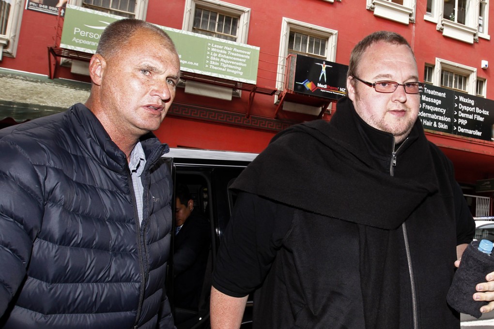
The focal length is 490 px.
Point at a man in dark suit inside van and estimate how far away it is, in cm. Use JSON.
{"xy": [189, 250], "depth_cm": 412.4}
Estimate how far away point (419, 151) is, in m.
3.112
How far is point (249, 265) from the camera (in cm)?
306.6
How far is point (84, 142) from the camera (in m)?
2.957
